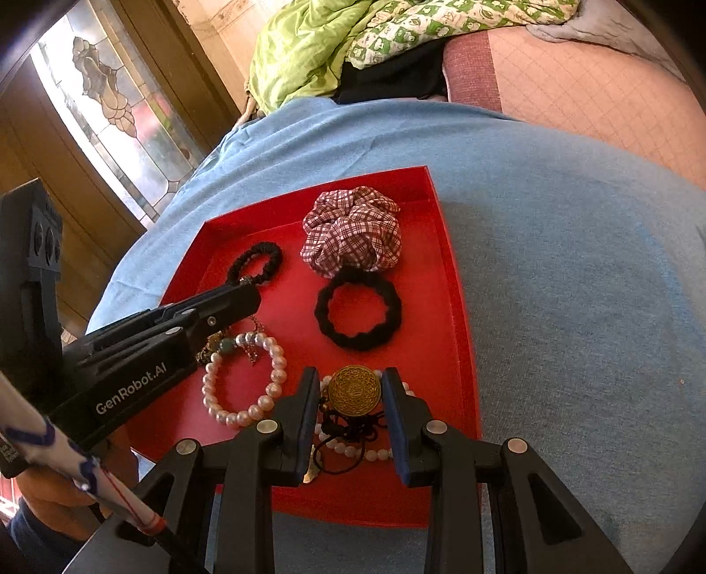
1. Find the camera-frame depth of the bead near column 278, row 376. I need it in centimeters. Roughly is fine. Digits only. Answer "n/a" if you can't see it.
16
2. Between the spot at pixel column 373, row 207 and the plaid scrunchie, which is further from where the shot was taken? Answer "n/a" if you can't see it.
spot at pixel column 373, row 207
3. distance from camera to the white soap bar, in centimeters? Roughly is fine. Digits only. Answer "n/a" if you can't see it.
n/a
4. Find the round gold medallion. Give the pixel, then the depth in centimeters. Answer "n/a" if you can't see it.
column 354, row 390, 12 cm
